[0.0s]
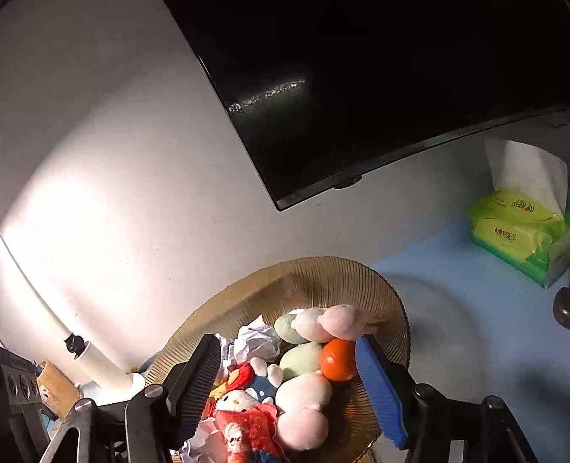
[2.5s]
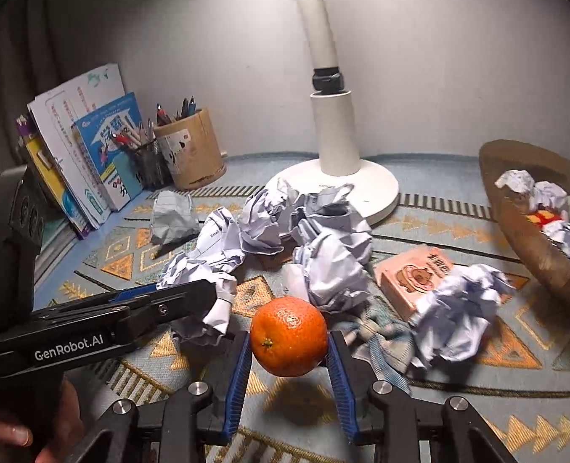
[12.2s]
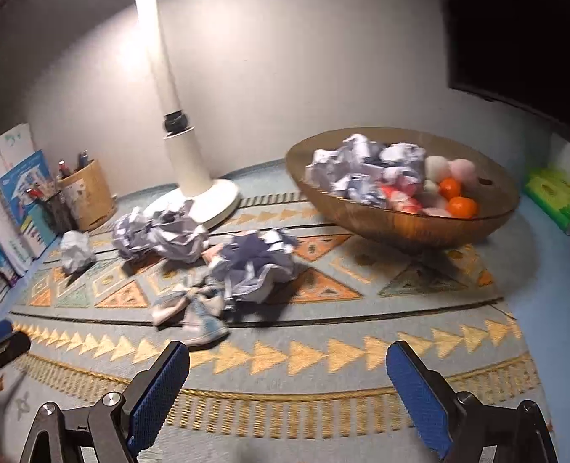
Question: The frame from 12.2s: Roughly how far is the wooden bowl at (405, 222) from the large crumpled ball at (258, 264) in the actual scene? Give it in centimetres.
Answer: 11.4 centimetres

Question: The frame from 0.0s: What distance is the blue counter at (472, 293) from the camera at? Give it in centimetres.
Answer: 22.3 centimetres

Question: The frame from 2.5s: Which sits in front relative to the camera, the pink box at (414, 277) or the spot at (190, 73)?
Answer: The pink box at (414, 277)

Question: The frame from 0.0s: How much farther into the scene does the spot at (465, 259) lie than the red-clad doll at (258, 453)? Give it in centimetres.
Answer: 14.0 centimetres

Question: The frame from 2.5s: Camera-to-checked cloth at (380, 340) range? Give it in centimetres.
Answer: 13.7 centimetres

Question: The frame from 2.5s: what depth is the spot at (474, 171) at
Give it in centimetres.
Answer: 28.0 centimetres

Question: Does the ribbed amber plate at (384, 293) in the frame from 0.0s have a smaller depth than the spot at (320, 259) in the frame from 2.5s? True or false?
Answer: False

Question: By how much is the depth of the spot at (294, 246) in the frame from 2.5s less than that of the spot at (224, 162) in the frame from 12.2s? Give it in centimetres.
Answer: 19.1 centimetres

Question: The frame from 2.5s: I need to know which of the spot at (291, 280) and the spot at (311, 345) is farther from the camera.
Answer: The spot at (291, 280)

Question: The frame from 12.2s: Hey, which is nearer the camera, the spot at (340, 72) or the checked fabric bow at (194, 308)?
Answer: The checked fabric bow at (194, 308)

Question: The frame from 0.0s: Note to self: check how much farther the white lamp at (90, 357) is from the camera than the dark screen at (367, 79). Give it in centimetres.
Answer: 9.8 centimetres

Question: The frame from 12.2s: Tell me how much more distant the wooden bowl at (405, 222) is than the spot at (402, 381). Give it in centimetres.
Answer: 8.8 centimetres

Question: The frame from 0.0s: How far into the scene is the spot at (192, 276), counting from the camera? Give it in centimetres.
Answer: 33.1 centimetres

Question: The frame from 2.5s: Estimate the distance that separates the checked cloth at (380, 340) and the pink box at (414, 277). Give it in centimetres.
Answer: 5.4 centimetres

